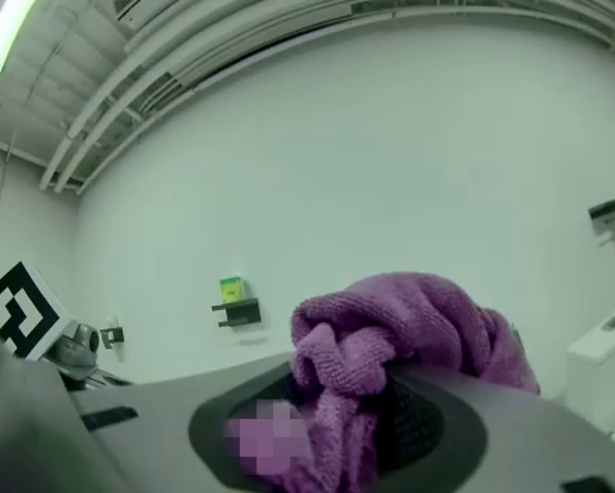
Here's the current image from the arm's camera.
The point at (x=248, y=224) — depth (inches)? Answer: 37.9 inches
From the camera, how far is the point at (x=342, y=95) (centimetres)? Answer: 93.7 centimetres
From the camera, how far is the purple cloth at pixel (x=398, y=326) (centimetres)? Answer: 8.6 centimetres
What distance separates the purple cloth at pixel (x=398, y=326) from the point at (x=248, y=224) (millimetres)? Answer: 940 millimetres
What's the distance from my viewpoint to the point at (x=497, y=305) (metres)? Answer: 0.591 metres
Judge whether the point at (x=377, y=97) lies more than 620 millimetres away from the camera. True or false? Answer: true
